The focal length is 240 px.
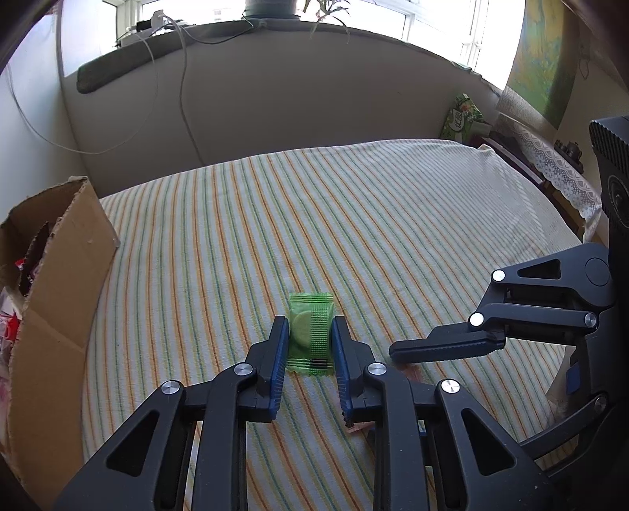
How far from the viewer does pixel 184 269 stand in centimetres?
14.2

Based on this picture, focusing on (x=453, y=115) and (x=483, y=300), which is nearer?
(x=483, y=300)

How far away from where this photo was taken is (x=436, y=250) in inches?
6.77

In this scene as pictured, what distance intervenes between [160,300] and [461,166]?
1.227 feet

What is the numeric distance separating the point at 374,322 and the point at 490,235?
163 millimetres

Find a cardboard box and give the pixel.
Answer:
(67, 283)

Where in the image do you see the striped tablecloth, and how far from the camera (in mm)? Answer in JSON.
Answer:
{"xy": [354, 220], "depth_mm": 182}

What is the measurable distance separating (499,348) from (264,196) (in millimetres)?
191

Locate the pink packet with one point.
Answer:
(411, 372)

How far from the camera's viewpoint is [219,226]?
0.550ft

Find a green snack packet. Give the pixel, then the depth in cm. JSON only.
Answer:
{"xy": [311, 331], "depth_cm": 12.1}

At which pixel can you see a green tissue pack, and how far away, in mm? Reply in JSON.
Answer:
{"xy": [462, 116], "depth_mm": 638}

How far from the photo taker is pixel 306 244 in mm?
164

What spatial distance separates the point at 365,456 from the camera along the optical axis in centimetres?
8.3

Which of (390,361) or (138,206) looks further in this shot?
(138,206)

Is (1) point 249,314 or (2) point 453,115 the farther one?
(2) point 453,115

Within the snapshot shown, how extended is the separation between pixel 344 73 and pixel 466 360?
0.646m

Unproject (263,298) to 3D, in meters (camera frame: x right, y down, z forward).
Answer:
(-0.027, 0.021, 0.136)

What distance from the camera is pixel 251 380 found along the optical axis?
0.075 meters

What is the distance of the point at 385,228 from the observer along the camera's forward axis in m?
0.181

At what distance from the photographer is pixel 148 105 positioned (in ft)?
1.146

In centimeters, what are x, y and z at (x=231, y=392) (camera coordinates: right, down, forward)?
(-2.5, 4.2, 6.6)
